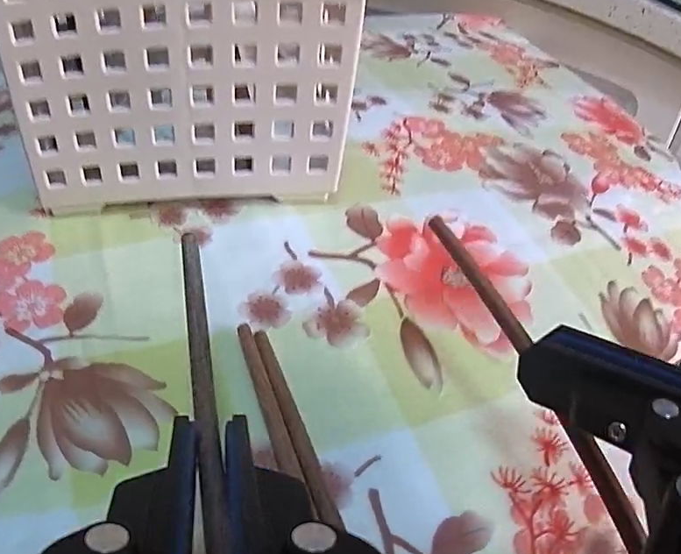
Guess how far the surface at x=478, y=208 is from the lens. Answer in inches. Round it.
approximately 11 inches
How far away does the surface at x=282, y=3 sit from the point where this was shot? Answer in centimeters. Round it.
approximately 18 centimeters
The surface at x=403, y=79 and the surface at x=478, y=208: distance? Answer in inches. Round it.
approximately 6 inches
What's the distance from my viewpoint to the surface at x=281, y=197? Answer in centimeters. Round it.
approximately 25 centimeters
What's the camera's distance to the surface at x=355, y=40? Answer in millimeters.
approximately 202 millimeters
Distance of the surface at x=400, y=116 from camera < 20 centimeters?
nope
